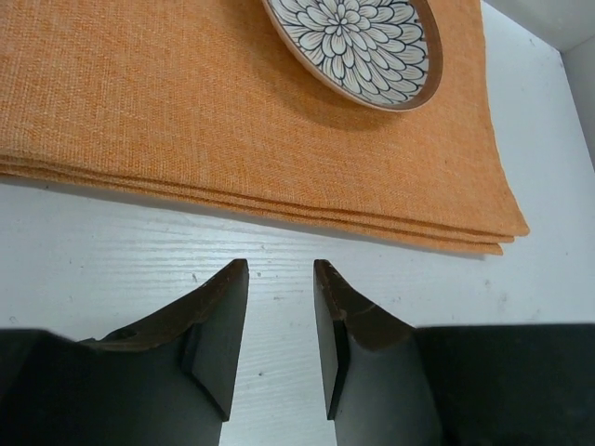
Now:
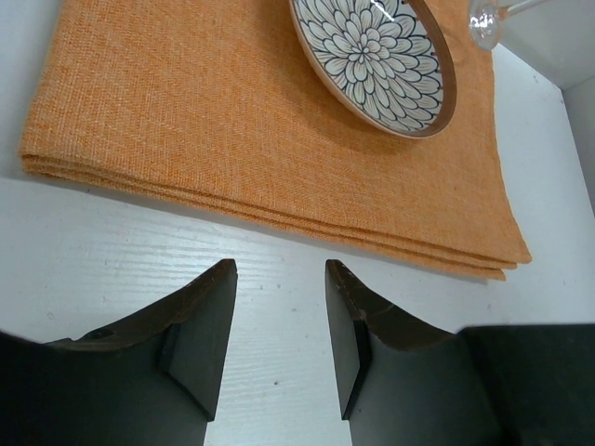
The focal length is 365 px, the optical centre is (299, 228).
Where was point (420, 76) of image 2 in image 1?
[404, 46]
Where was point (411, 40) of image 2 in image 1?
[393, 8]
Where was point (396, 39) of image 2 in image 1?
[377, 8]
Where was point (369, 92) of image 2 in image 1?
[349, 66]
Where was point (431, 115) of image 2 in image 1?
[417, 86]
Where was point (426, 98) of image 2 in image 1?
[410, 68]
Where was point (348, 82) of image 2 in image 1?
[325, 56]
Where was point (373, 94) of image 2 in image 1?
[353, 67]
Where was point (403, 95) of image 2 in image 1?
[387, 67]
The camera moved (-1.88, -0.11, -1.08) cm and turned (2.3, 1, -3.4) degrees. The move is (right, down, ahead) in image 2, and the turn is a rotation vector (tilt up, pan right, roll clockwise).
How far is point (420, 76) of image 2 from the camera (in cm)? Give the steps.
In image 1: (404, 46)
Lens distortion: small
With the camera's turn undone = (404, 46) rotated by (-2.3, -1, 3.4) degrees = (405, 71)
Disparity in x = 405 - 420 = -15 px
Pixels from centre = 405 - 299 = 106 px
Depth = (focal length × move right - pixels from centre × move ahead) / disparity = (365 × (-1.88) - 106 × (-1.08)) / (-15) = (-686.2 - (-114.48)) / (-15) = -571.72 / (-15) = 38.1 cm
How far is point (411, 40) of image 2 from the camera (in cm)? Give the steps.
In image 1: (393, 8)
Lens distortion: small
With the camera's turn undone = (393, 8) rotated by (-2.3, -1, 3.4) degrees = (396, 34)
Disparity in x = 396 - 411 = -15 px
Pixels from centre = 396 - 299 = 97 px
Depth = (focal length × move right - pixels from centre × move ahead) / disparity = (365 × (-1.88) - 97 × (-1.08)) / (-15) = (-686.2 - (-104.76)) / (-15) = -581.44 / (-15) = 38.8 cm
